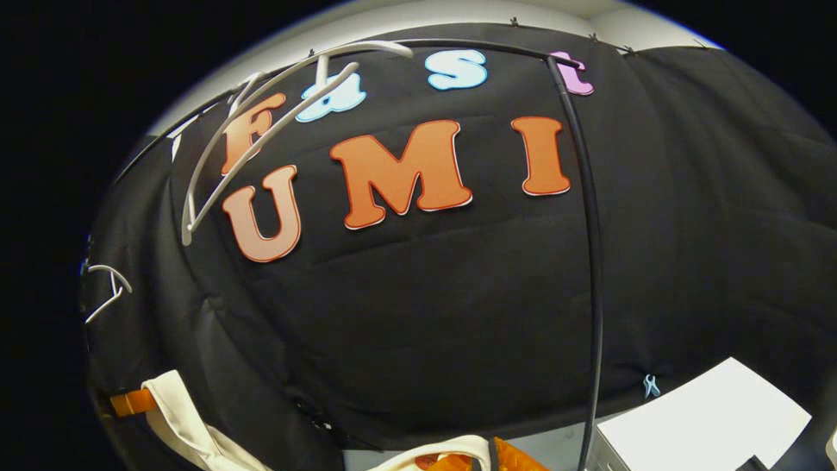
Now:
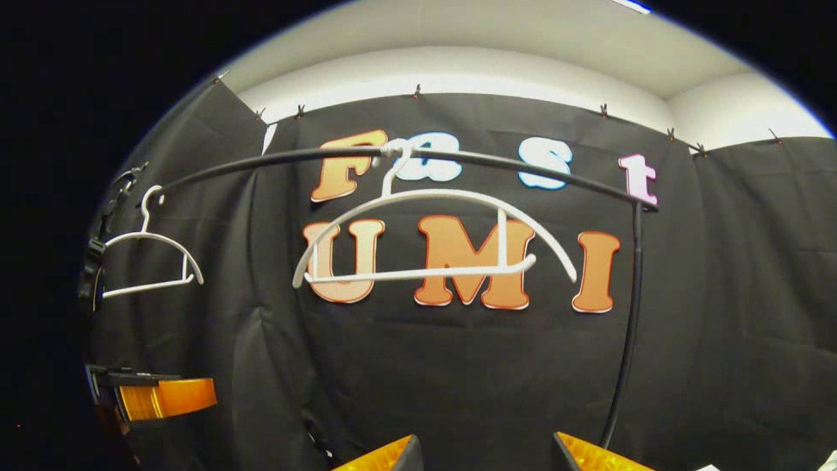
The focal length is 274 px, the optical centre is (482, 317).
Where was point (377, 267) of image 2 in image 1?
[299, 209]
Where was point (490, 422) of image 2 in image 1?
[473, 343]
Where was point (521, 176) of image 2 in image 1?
[432, 81]
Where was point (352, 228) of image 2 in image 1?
[266, 182]
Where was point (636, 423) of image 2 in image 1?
[632, 315]
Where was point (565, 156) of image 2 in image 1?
[478, 60]
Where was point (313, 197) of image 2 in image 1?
[223, 172]
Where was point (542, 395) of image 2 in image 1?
[521, 300]
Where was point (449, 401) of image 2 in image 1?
[421, 330]
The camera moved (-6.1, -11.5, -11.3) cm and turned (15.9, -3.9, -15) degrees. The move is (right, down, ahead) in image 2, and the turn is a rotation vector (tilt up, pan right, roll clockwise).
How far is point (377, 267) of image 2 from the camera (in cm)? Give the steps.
In image 1: (299, 209)
Lens distortion: too large to triangulate
Depth by eye ≈ 89.4 cm
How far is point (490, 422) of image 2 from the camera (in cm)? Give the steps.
In image 1: (473, 343)
Lens distortion: too large to triangulate
Depth by eye ≈ 105.9 cm
